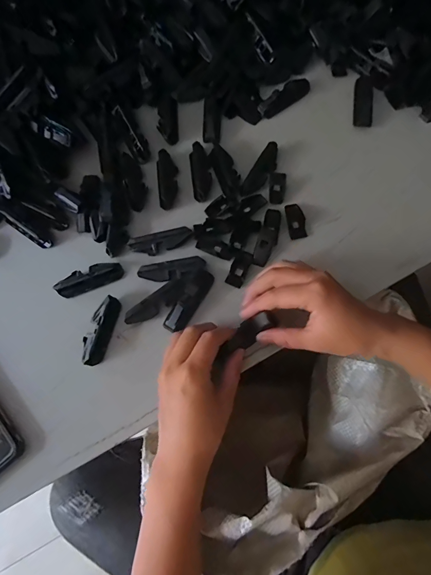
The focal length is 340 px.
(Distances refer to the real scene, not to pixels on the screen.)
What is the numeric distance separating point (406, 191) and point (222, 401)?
31.8 centimetres

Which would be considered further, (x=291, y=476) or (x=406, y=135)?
(x=291, y=476)

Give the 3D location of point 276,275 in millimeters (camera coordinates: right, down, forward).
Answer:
(59, -12, 330)

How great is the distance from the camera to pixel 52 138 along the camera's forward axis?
1.297 feet

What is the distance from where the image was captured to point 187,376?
0.927ft

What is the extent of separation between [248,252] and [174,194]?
0.375 ft

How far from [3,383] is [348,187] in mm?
434

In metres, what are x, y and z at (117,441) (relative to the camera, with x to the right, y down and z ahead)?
(-0.097, 0.152, 0.341)

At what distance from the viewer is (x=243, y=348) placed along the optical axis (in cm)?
34.2

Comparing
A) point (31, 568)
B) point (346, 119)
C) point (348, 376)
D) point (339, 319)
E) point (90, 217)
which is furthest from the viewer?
point (31, 568)

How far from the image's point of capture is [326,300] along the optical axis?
0.295 metres

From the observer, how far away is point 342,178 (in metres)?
0.408

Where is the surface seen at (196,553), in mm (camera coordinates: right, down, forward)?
(-16, 220, 286)

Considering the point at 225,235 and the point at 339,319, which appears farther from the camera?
the point at 225,235

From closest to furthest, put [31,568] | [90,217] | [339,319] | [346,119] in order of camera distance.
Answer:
[339,319] < [90,217] < [346,119] < [31,568]

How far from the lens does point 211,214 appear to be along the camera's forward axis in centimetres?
39.4

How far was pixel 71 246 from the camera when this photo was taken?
396mm

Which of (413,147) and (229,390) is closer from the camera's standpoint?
(229,390)

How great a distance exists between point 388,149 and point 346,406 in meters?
0.345

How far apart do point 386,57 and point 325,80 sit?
71mm

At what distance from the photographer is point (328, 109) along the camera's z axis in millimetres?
428

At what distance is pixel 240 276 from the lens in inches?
14.83

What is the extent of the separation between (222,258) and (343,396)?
28.7cm
